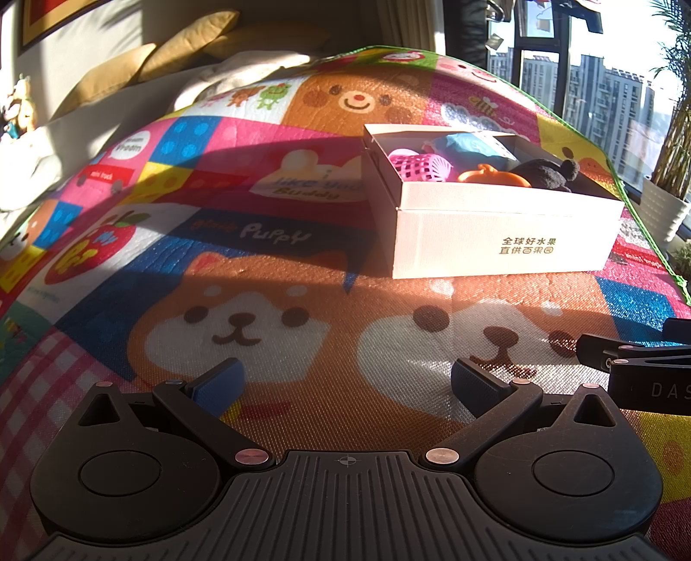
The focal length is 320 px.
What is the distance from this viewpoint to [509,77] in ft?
8.197

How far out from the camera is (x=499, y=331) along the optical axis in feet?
0.575

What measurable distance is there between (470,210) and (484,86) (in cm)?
42.5

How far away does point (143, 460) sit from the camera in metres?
0.050

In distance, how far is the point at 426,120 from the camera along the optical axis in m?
0.408

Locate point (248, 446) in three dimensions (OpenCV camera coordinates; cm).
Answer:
(-2.3, 3.8, 6.6)

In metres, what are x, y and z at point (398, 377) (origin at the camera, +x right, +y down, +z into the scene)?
(0.026, 0.046, 0.154)

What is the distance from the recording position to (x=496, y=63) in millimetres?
2646

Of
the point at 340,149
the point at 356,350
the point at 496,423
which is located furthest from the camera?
the point at 340,149

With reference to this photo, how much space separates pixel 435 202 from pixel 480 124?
335mm

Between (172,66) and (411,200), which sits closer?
(411,200)

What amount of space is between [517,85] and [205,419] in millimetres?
3559

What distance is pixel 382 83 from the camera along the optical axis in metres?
0.423

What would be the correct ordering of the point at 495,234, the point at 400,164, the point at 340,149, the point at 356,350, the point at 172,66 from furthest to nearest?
the point at 172,66 → the point at 340,149 → the point at 400,164 → the point at 495,234 → the point at 356,350

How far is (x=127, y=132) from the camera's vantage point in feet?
2.833

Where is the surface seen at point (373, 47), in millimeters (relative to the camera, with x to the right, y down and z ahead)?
(65, -575, 626)

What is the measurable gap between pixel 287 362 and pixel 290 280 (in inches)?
2.73

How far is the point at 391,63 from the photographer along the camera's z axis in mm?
472

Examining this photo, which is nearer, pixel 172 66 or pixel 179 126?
pixel 179 126

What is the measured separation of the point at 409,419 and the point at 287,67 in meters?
0.906

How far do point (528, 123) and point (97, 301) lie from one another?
0.611 metres

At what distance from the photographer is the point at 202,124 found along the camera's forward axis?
0.419 m

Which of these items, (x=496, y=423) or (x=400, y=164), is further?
(x=400, y=164)
